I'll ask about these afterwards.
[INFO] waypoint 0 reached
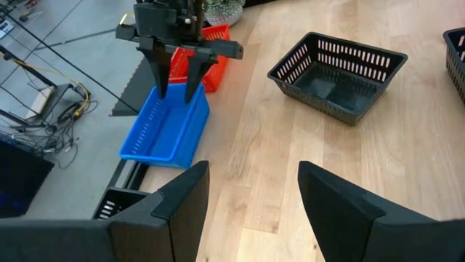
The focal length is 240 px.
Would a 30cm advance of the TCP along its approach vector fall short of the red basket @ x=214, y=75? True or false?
true

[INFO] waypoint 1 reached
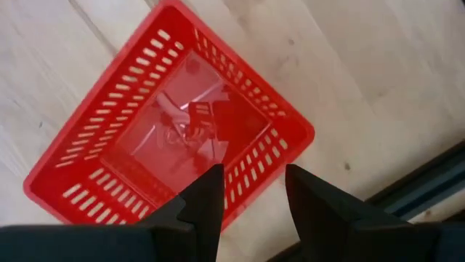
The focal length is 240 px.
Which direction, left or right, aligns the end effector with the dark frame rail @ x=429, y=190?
right

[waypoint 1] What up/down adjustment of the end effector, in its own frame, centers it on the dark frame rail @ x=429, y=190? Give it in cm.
down 5.1cm

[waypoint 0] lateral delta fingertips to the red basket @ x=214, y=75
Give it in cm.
left 5.1cm

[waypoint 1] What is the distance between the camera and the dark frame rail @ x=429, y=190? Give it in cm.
18.5cm

